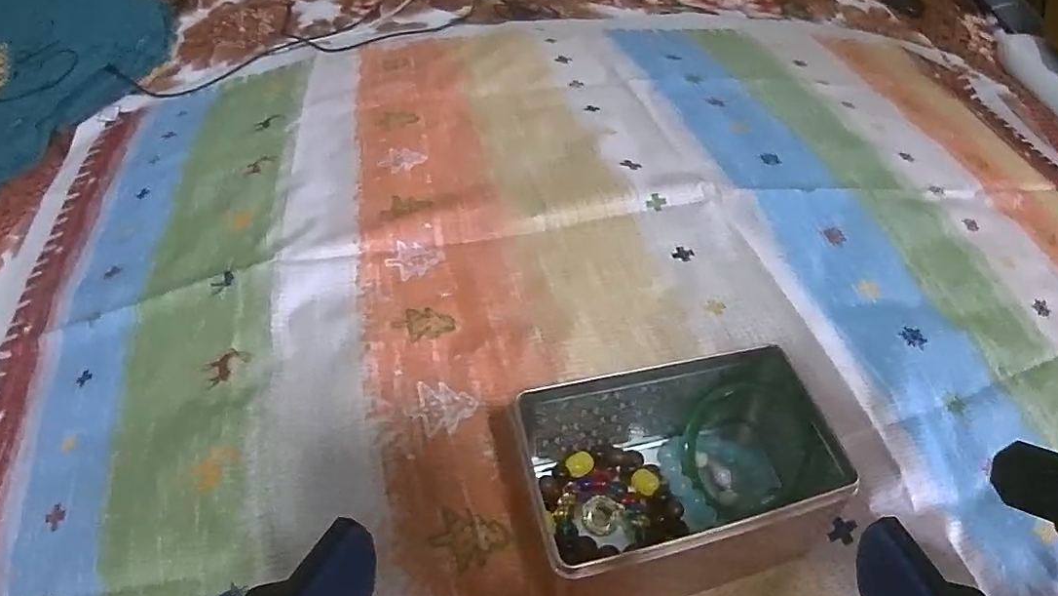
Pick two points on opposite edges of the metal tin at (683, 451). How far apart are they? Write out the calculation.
Real size ≈ 10.8 cm
Opposite edges: (664, 366), (713, 586)
Size in pixels = √((713 − 664)² + (586 − 366)²) = 225 px
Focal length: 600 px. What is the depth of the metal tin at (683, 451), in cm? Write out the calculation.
Distance from the camera = focal length × real size ÷ size in pixels = 600 × 10.8 ÷ 225 = 28.8 cm
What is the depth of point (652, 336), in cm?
38.5
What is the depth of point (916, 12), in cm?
91.0
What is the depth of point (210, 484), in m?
0.274
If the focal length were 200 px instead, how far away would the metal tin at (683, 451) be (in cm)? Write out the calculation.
Distance from the camera = focal length × real size ÷ size in pixels = 200 × 10.8 ÷ 225 = 9.6 cm
